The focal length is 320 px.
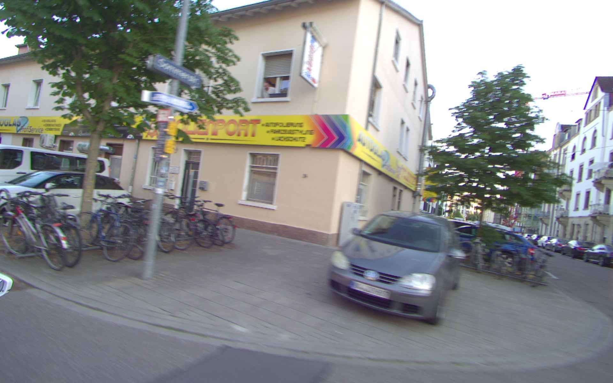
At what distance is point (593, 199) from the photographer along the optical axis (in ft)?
112

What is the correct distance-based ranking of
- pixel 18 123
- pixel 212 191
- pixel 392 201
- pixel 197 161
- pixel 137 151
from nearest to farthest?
pixel 212 191, pixel 197 161, pixel 137 151, pixel 392 201, pixel 18 123

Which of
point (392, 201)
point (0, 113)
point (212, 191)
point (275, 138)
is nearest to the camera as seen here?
point (275, 138)

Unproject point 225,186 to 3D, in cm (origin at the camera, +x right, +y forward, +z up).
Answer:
(-307, 1175, 49)

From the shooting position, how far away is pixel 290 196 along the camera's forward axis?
10462 millimetres

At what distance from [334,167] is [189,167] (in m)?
6.62

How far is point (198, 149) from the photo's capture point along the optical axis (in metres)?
12.6

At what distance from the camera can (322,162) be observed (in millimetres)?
9991

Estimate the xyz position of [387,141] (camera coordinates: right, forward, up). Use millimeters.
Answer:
(3632, 14458, 2594)

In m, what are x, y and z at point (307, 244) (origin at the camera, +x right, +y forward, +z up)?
(-0.02, 9.73, -1.32)

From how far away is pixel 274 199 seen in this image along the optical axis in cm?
1073

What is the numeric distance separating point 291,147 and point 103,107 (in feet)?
17.2

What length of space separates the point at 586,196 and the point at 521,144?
118 ft

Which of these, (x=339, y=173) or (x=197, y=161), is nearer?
(x=339, y=173)

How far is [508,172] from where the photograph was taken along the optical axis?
1156cm

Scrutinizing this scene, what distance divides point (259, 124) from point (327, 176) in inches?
125

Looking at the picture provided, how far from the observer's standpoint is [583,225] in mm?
36060

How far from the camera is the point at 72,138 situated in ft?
55.4

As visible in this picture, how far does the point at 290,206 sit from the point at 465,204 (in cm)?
737

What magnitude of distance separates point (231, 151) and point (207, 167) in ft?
4.31

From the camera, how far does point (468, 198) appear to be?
13.0 meters

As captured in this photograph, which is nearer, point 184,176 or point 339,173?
point 339,173

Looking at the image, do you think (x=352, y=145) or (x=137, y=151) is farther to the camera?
(x=137, y=151)
